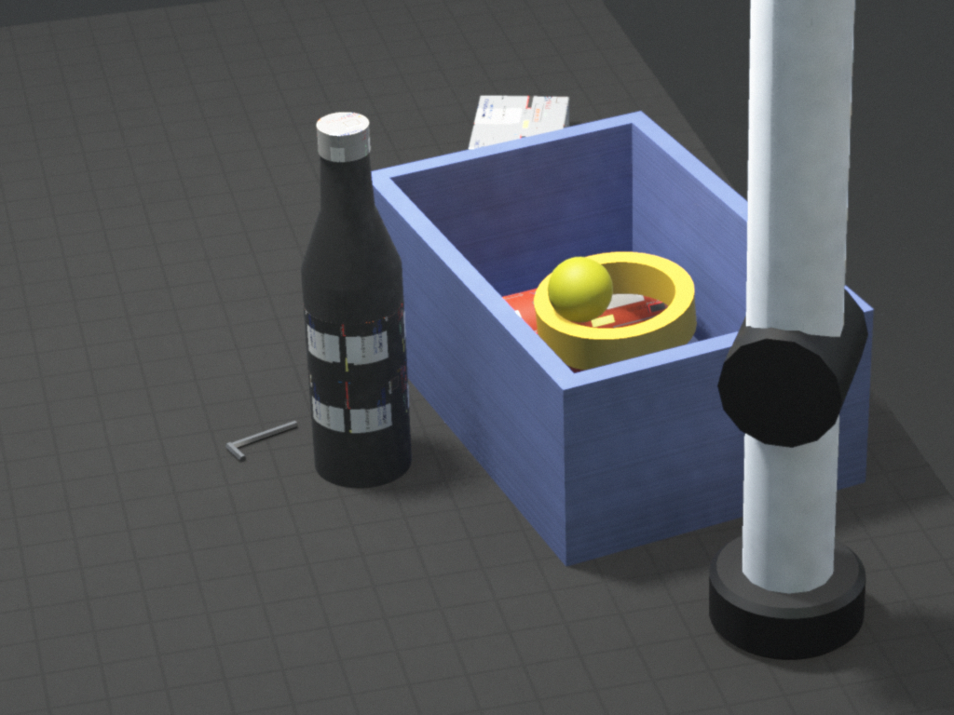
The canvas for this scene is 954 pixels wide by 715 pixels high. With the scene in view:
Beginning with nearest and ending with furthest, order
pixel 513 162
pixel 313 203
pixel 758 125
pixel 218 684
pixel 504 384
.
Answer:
pixel 758 125 → pixel 218 684 → pixel 504 384 → pixel 513 162 → pixel 313 203

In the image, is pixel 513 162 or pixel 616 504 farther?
pixel 513 162

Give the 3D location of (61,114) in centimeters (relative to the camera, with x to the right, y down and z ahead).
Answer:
(-32.2, -18.8, 218.9)

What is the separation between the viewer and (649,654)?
61.65 inches

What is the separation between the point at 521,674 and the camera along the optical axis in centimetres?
155.4

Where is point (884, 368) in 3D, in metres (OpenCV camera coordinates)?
(0.456, 0.012, 3.166)

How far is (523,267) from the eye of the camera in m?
1.89

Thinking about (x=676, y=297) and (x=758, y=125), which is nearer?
(x=758, y=125)

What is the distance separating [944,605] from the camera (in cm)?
159.7

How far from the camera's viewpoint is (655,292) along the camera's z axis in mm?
1767

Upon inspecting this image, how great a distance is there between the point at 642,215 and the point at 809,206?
0.46 meters

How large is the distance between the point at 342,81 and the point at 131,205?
0.25 metres

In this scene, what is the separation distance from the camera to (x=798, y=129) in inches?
55.50

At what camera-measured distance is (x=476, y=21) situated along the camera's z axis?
2.32m

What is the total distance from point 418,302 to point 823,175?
1.354 feet

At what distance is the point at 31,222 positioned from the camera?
80.06 inches

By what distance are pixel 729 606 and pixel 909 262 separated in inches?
73.84
